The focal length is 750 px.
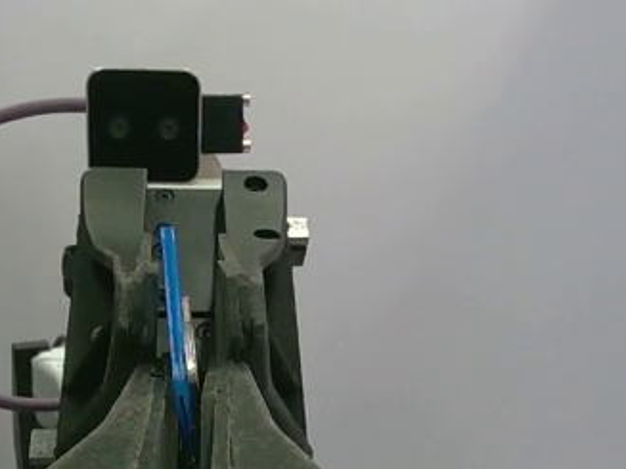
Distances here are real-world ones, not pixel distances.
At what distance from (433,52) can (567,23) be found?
14.9cm

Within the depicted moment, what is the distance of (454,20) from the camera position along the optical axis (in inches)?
32.96

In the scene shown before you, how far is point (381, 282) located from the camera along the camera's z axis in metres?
0.814

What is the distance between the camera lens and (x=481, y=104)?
83.6 cm

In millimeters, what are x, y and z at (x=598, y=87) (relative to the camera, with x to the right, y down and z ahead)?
(304, -157, 852)

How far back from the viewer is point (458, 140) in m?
0.831

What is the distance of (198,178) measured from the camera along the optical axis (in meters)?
0.291

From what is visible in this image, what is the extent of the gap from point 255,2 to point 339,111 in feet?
0.482

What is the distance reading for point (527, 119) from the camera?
84.1cm

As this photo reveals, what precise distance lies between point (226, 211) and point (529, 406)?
0.673 m

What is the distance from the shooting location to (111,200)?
0.234m

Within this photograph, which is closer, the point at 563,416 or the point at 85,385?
the point at 85,385

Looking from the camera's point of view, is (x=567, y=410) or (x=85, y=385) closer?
(x=85, y=385)

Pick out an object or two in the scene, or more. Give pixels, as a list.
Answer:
- blue-tagged key (171,318)

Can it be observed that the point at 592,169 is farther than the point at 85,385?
Yes

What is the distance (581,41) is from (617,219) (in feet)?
0.642

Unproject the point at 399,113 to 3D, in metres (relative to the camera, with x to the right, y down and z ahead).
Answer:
(0.090, -0.128, 0.825)

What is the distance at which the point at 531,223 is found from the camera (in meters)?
0.837
